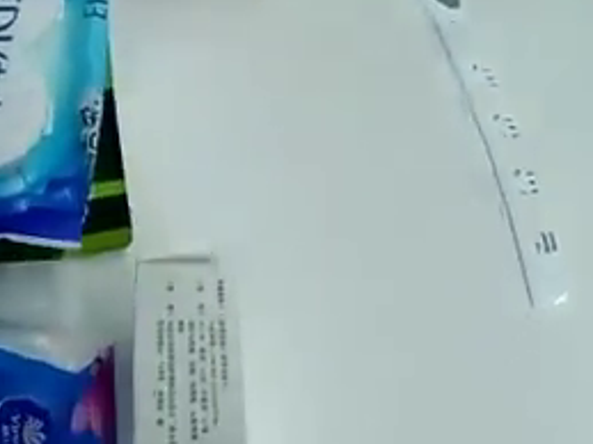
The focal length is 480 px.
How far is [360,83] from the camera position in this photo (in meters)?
0.274

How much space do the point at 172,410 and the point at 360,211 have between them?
157 millimetres

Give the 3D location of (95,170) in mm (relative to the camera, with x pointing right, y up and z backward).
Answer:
(-81, 22, -183)

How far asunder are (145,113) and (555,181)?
29.8cm

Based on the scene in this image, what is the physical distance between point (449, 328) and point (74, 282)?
0.605ft

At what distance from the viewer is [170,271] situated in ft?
0.398

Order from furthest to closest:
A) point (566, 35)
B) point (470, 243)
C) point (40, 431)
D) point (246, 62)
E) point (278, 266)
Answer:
point (566, 35)
point (470, 243)
point (246, 62)
point (278, 266)
point (40, 431)

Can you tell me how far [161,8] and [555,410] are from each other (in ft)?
1.100

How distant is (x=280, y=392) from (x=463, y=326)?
0.370 feet

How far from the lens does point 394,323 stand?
229 mm

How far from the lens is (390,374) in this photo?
21.9 centimetres

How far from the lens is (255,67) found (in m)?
0.246

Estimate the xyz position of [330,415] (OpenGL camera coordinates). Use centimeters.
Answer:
(1.7, -8.3, -19.9)

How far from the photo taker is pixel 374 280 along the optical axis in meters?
0.232

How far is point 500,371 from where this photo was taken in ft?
0.823

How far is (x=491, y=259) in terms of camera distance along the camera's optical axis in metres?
0.274

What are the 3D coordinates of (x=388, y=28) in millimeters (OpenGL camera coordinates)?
(66, 129, -307)

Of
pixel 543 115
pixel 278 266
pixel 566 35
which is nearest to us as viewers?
pixel 278 266

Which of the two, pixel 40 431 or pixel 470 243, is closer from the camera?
pixel 40 431

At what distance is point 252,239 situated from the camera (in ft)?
0.692

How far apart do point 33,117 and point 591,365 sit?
0.370m

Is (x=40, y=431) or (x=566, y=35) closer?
(x=40, y=431)

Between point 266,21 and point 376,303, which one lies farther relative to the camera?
point 266,21
